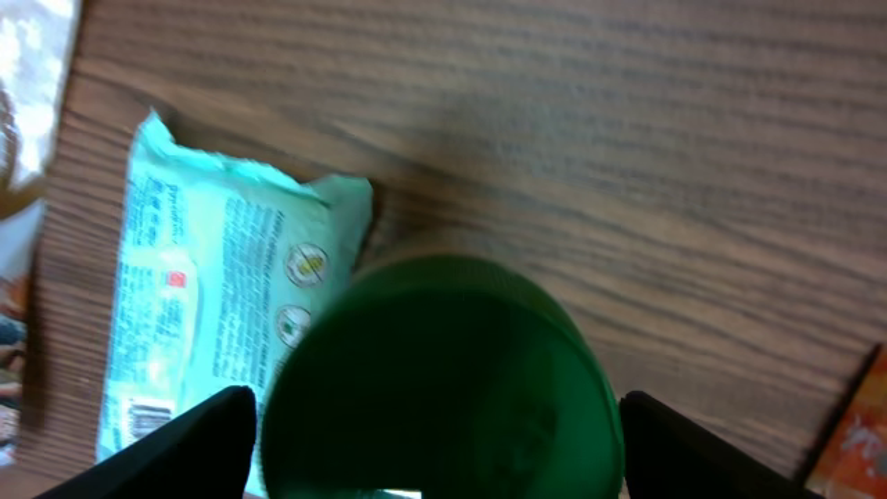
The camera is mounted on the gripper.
If the picture were flipped upside down, would the teal packet at <241, 237> be below the green-lidded jar?
=> Yes.
If a fog effect that thickens with distance were added to this image, which of the teal packet at <241, 237> or the green-lidded jar would look more washed out?
=> The teal packet.
If I'm looking into the lens and want the teal packet at <241, 237> moved next to the green-lidded jar, do I move it to my left or right?
=> Left.
If the teal packet at <241, 237> and the green-lidded jar got mixed up and traded places, where would the green-lidded jar sit relative to the teal packet at <241, 237> afterward, right or left?
=> Left.
Pulled directly away from the camera, would the teal packet at <241, 237> lead the way ahead of the green-lidded jar?
=> Yes.
